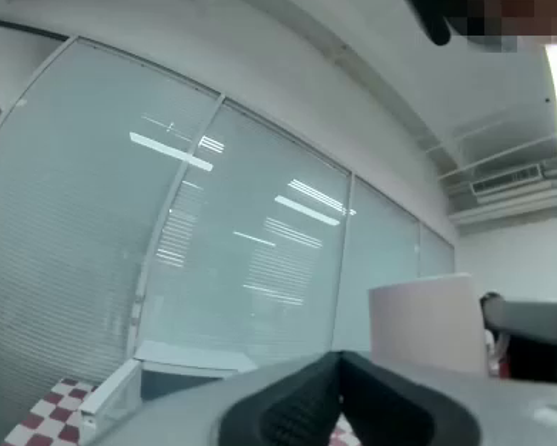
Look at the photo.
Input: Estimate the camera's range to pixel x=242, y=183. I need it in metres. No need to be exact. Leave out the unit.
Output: 1.3
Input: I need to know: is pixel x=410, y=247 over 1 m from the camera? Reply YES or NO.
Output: YES.
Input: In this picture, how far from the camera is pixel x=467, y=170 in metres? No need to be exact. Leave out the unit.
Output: 2.3
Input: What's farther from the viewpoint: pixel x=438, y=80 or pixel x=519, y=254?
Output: pixel x=519, y=254
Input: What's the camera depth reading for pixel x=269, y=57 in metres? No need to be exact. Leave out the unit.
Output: 1.6
